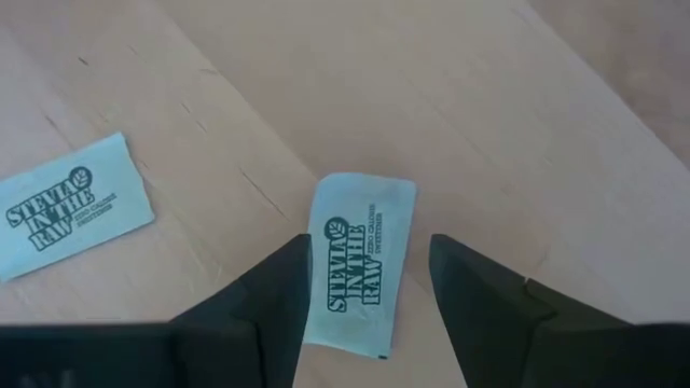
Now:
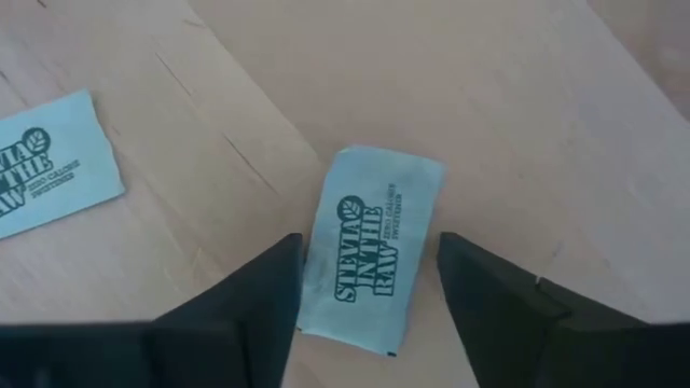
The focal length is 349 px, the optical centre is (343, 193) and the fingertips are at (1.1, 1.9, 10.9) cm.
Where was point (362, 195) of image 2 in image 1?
[346, 216]
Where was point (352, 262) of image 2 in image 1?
[340, 276]
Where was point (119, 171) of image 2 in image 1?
[149, 201]
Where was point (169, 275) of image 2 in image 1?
[194, 289]
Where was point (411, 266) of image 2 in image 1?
[394, 277]
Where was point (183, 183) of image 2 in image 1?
[203, 210]
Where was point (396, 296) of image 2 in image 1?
[383, 304]
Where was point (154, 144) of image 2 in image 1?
[177, 178]
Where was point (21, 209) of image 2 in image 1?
[68, 237]
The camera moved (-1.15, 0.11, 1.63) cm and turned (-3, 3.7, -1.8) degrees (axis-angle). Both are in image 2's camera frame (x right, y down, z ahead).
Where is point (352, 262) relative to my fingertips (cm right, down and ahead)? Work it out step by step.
Same point in image 1: (340, 276)
Lens distortion: small
Corrected for the turn = (340, 276) rotated by (3, -3.7, 1.8) degrees = (315, 257)
Parallax in x = 315 − 352 = -37 px
Pixels from centre = 315 − 343 = -28 px
Depth = (focal length × move right − pixels from centre × move ahead) / parallax = (349 × (-1.15) − (-28) × 1.63) / (-37) = (-401.35 − (-45.64)) / (-37) = -355.71 / (-37) = 9.6 cm
Right of the camera = (x − centre x) × depth / focal length = (352 − 343) × 9.6 / 349 = 0.2 cm
Down from the camera = (y − centre y) × depth / focal length = (262 − 193) × 9.6 / 349 = 1.9 cm
Offset = (right, down, depth) − fingertips = (0.2, 1.9, 9.6) − (1.1, 1.9, 10.9) = (-0.9, 0.0, -1.3) cm
Would the fingertips close on that exact spot? yes
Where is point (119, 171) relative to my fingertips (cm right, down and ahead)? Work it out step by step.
Same point in image 1: (149, 201)
Lens distortion: small
Corrected for the turn = (149, 201) rotated by (3, -3.7, 1.8) degrees = (118, 176)
Parallax in y = 176 − 171 = 5 px, too small to triangulate
Estimated depth ≈ 10.6 cm
Right of the camera = (x − centre x) × depth / focal length = (119 − 343) × 10.6 / 349 = -6.8 cm
Down from the camera = (y − centre y) × depth / focal length = (171 − 193) × 10.6 / 349 = -0.7 cm
Offset = (right, down, depth) − fingertips = (-6.8, -0.7, 10.6) − (1.1, 1.9, 10.9) = (-7.9, -2.6, -0.3) cm
Would the fingertips close on that exact spot? no
